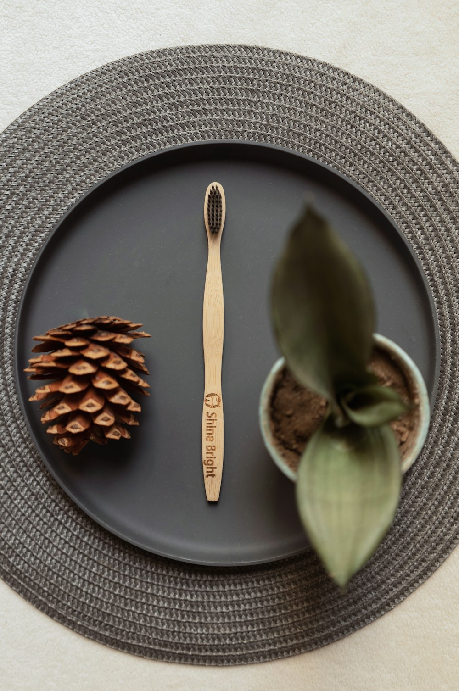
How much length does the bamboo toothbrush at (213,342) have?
I'd say 7.6 in.

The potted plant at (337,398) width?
Probably around 3.1 in.

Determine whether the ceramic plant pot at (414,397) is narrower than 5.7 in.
yes

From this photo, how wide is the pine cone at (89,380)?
My estimate is 2.8 in.

